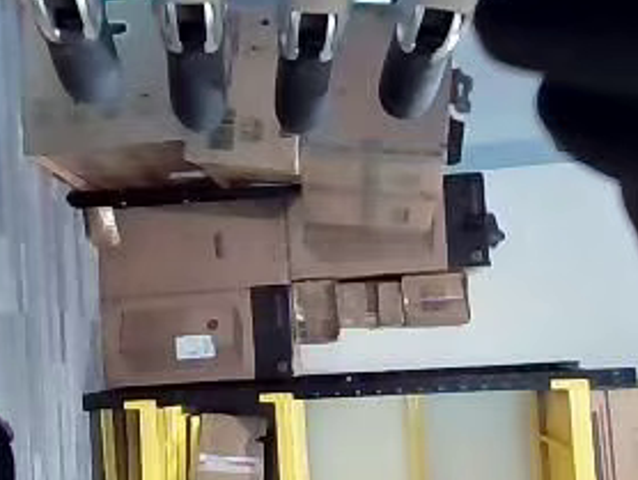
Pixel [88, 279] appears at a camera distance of 169.7 centimetres.
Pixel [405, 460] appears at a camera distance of 199.2 centimetres.
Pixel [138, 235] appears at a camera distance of 175.1 centimetres.
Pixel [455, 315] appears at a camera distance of 187.2 centimetres.
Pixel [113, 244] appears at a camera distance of 174.8 centimetres.
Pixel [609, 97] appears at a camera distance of 11.4 centimetres.
